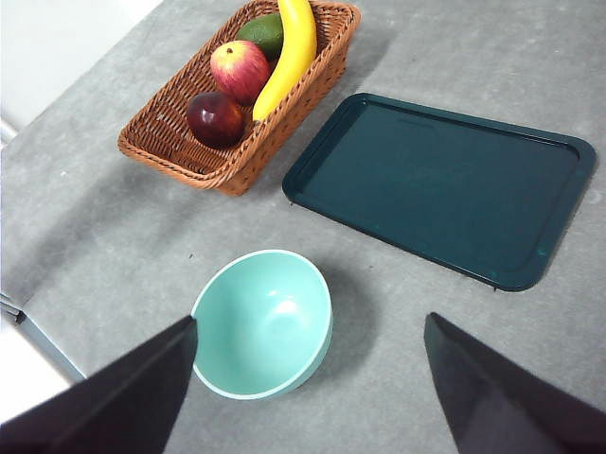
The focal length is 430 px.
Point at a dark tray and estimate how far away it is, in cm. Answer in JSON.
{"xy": [474, 194], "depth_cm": 39.0}
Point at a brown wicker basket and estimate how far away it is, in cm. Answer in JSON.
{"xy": [158, 139], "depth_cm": 54.6}
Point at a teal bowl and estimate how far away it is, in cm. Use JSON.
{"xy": [261, 314], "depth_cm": 38.5}
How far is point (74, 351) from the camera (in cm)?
43.8
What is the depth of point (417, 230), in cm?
38.8
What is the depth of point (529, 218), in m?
0.361
